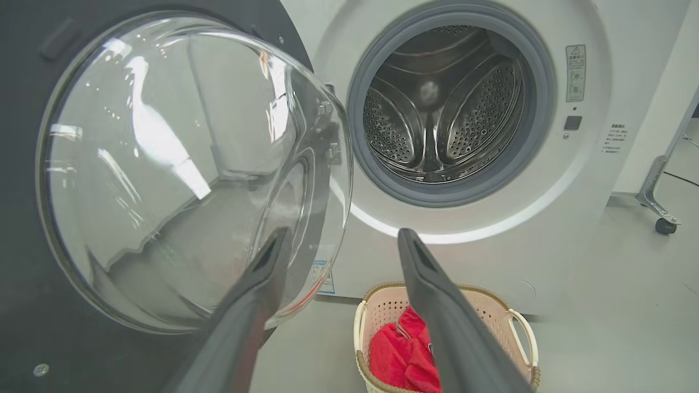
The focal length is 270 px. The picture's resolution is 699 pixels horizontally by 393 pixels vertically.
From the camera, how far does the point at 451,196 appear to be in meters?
0.477

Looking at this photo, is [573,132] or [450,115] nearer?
[573,132]

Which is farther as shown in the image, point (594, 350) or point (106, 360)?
point (594, 350)

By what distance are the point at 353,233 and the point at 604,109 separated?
1.435 ft

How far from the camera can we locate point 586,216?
43.4 cm

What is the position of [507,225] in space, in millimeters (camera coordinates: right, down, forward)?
(282, 29, 476)

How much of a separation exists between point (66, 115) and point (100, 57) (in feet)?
0.122

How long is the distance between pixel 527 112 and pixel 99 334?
0.554 meters

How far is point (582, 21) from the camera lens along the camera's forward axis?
0.318 metres

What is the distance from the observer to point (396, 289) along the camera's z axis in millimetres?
537

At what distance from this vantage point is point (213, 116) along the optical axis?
0.193 m

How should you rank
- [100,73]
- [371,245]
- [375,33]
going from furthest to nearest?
[371,245] > [375,33] > [100,73]

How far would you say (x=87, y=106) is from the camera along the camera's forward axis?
0.138 metres

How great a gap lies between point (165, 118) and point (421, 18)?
33.9 centimetres

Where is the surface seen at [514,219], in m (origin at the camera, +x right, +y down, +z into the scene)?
(0.292, 0.018, 0.472)

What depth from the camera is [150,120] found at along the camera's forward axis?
16.2cm

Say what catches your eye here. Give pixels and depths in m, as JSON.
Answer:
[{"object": "door", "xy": [164, 164], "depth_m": 0.171}]

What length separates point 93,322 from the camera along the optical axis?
15.9cm
